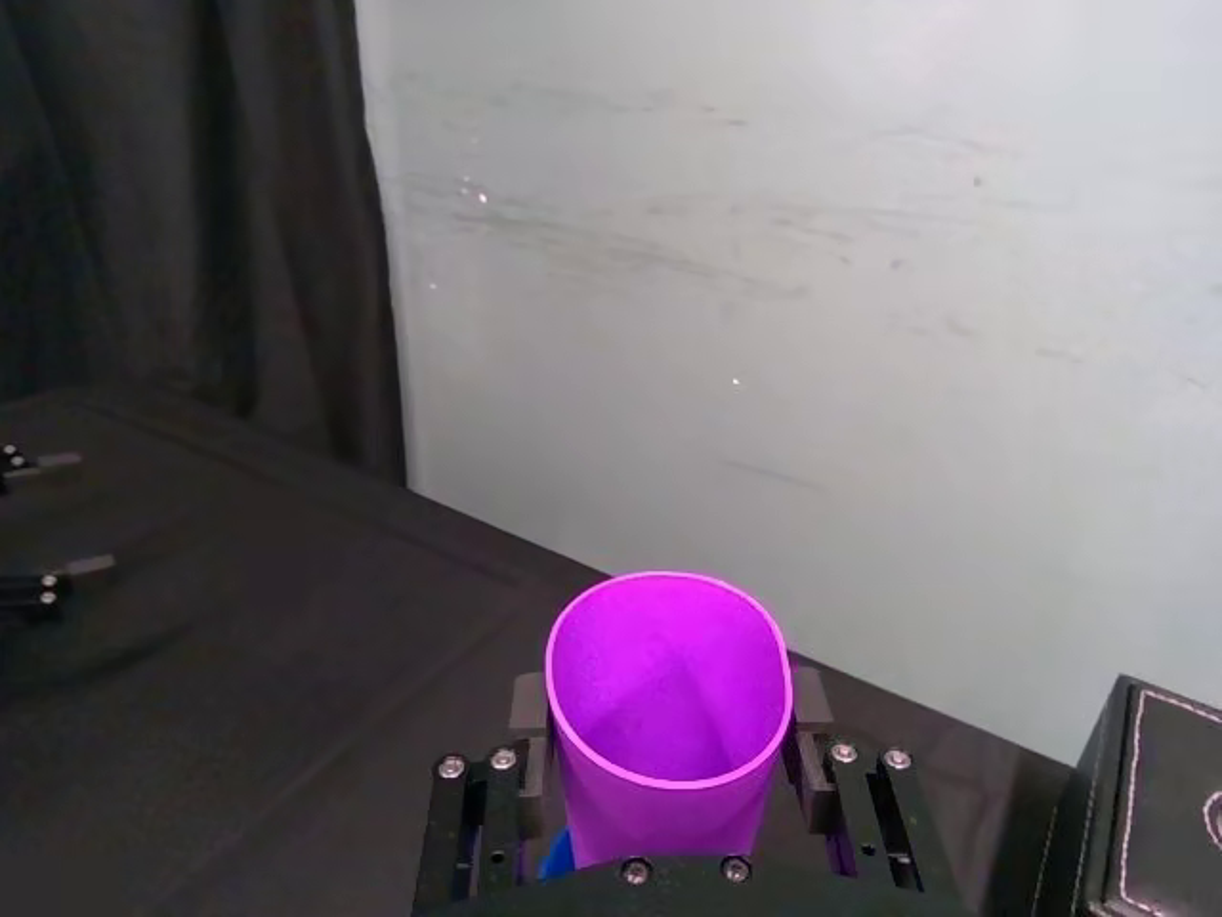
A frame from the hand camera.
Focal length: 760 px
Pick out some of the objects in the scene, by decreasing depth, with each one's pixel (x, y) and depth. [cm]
black curtain: [189, 199]; 77.1 cm
black leather box: [1137, 828]; 25.1 cm

